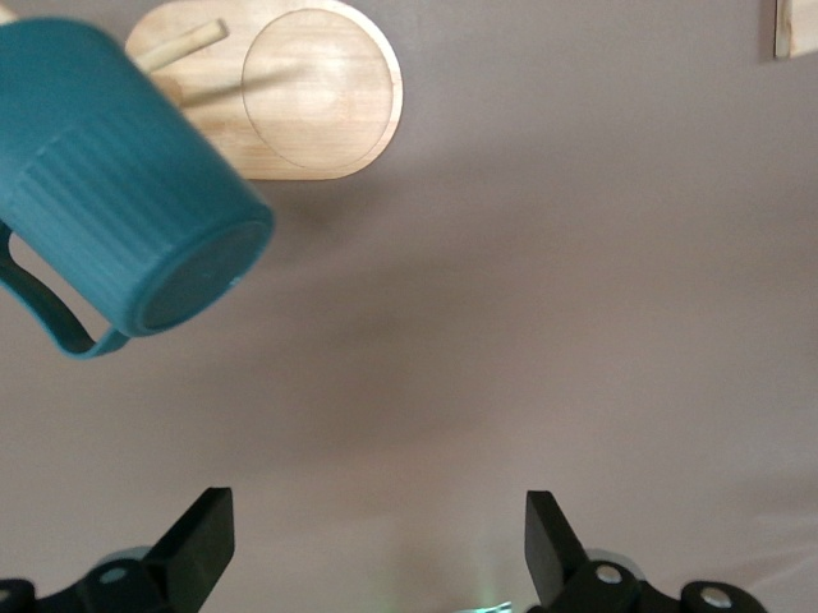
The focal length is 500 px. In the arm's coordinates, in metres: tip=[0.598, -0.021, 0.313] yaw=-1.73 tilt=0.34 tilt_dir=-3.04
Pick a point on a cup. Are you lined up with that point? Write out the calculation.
Cup: pixel (118, 192)
Going straight down, the gripper lands at: (368, 239)
Error right in the image: about -0.084 m
Error up in the image: about 0.095 m
Image right, in the arm's axes = (cos(yaw), sin(yaw)) = (cos(-1.73), sin(-1.73)) = (-0.159, -0.987)
Image up, in the arm's axes = (-sin(yaw), cos(yaw)) = (0.987, -0.159)
Move = error right * image right + error up * image up = -0.084 * (-0.159, -0.987) + 0.095 * (0.987, -0.159) = (0.107, 0.068) m
Target = tip + move = (0.598, -0.021) + (0.107, 0.068) = (0.705, 0.047) m
Length of the move = sqrt(0.107^2 + 0.068^2) = 0.127 m
Lined up (within 0.02 m)? 0.127 >= 0.02, so no
